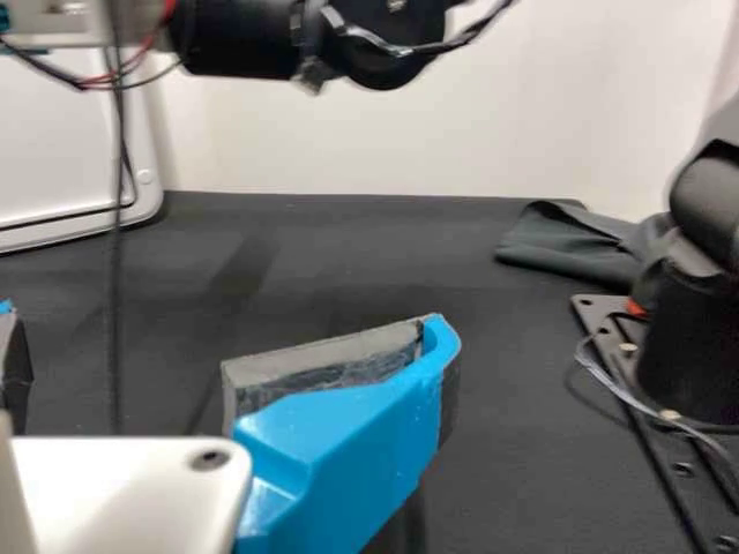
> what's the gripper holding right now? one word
Nothing
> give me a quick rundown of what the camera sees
A blue gripper finger with a grey pad is up close at the bottom, next to a white part with a screw hole. Behind it is a black tabletop with a crumpled dark grey cloth near the back right and a white panel or bin at the left. Black robot arm parts and loose wires show along the top and right side, against a pale wall.
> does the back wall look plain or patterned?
Plain, off-white
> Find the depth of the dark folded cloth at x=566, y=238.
The camera's distance to the dark folded cloth at x=566, y=238 comes out to 601 millimeters.
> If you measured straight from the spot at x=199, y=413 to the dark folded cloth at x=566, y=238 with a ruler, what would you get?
Straight-line distance, the spot at x=199, y=413 to the dark folded cloth at x=566, y=238: 451 millimeters.
